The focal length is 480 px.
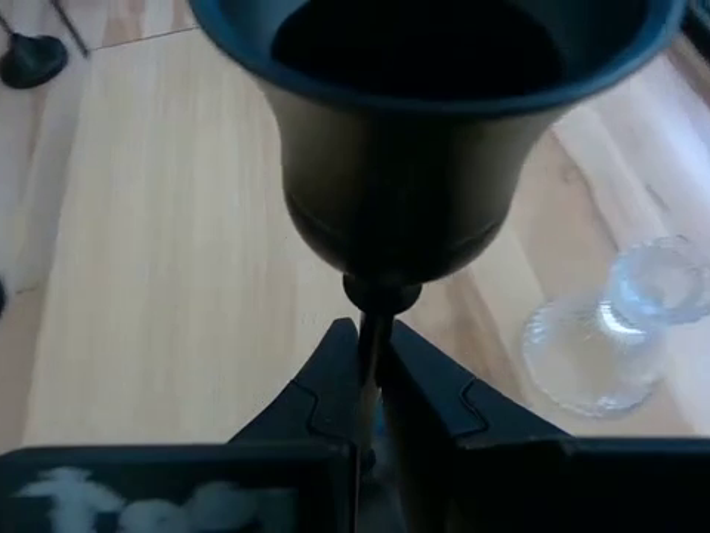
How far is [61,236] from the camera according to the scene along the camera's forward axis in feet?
0.940

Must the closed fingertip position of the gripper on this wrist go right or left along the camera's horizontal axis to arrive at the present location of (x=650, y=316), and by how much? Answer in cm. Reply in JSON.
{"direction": "right", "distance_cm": 11.2}

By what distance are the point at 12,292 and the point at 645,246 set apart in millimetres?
379

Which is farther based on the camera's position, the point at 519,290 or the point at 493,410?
the point at 519,290

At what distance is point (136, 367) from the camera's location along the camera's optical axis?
241 mm

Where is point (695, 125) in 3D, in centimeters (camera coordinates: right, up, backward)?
(23.7, 9.8, -35.0)

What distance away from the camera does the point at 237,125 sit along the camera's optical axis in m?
0.320

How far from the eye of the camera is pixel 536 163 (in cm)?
34.3

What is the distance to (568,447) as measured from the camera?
0.137 feet

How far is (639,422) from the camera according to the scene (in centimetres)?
25.5

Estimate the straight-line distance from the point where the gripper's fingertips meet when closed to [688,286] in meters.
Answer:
0.153

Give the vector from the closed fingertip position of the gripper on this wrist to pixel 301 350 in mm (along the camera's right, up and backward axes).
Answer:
(-31, -22, -130)

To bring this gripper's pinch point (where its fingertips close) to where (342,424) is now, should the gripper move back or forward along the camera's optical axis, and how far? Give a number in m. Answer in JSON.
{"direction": "back", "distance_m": 0.046}

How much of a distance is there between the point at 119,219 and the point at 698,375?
33.8 cm

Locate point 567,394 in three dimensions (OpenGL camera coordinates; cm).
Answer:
(11.0, -6.7, -25.7)

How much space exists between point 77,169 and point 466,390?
0.324 metres

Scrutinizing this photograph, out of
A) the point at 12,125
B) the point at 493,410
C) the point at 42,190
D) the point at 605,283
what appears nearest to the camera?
the point at 493,410

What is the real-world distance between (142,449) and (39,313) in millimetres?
342

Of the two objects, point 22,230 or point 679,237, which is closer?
point 679,237

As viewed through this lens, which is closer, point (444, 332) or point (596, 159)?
point (444, 332)

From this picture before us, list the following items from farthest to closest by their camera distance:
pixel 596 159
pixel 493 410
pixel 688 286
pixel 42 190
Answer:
pixel 42 190
pixel 596 159
pixel 688 286
pixel 493 410

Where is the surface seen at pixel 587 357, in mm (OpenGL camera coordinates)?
(114, -45, -244)

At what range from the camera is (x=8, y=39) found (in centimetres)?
48.4

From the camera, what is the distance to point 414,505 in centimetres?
8.1

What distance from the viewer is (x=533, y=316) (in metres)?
0.288

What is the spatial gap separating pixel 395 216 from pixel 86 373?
0.233 m

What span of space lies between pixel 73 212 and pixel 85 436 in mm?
143
